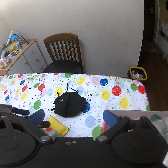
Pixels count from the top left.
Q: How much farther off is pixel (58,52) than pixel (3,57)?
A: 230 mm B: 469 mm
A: B
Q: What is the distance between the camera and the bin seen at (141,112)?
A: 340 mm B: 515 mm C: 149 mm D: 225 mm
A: D
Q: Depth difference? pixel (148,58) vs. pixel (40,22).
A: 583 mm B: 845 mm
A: B
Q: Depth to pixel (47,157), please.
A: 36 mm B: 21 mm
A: A
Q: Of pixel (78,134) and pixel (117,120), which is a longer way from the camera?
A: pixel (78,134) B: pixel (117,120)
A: A
